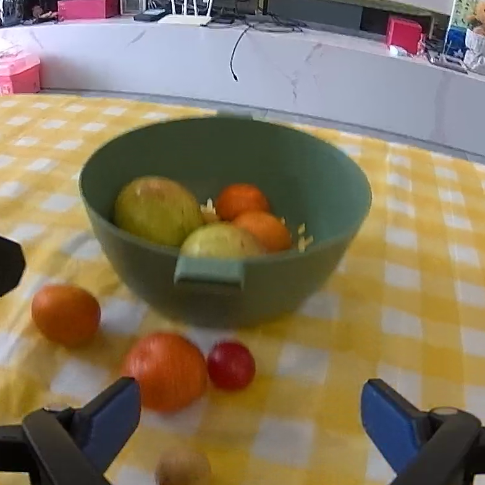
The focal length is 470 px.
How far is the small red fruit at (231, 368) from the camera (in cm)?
27.1
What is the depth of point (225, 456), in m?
0.233
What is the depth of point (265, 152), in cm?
38.1
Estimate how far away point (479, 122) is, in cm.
154.6
